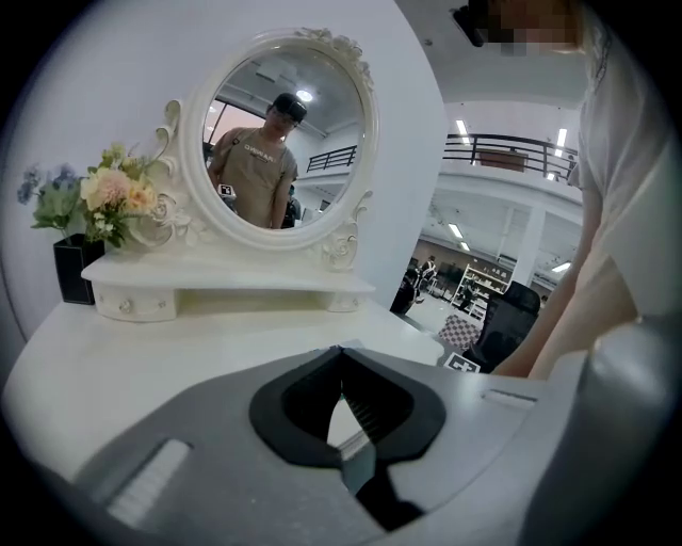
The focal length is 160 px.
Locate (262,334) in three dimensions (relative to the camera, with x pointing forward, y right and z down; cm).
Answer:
(30.4, -16.5, 13.6)

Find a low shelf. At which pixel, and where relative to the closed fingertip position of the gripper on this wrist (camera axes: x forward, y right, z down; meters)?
[230,283], offset (0.169, -0.225, -0.027)

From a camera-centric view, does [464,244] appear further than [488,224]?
Yes

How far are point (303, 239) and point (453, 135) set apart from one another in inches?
158.52

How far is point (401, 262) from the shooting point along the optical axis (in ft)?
3.198

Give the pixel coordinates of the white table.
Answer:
(160, 352)

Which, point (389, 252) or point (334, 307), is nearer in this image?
point (334, 307)

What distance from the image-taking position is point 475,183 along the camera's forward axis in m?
2.079

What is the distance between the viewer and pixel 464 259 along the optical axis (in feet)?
13.806

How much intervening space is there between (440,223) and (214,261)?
4.949 metres

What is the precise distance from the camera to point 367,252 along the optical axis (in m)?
0.698

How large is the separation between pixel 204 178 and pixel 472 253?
5957 millimetres

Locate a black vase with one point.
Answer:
(72, 267)

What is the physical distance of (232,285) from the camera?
0.925 ft

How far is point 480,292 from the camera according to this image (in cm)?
394.9

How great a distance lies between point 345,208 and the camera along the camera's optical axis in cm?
52.0

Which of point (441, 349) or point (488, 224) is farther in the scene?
point (488, 224)

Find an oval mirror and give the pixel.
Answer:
[279,133]

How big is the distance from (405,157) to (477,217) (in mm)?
3937

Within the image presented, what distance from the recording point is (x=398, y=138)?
1.811ft

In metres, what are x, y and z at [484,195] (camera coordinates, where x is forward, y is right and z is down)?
(2.005, 2.372, -1.229)
